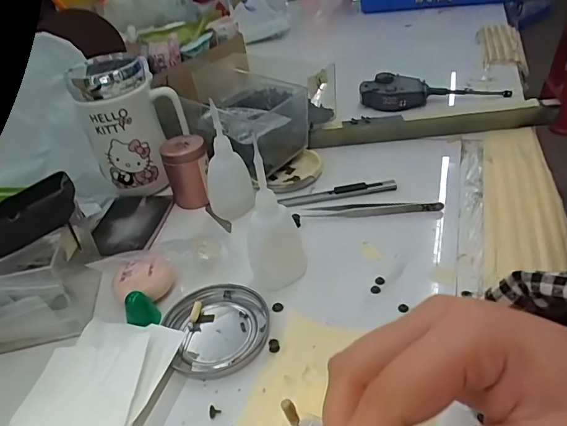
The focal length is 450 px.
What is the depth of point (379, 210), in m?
0.41
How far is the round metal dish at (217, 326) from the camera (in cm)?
32.9
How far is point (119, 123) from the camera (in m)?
0.44
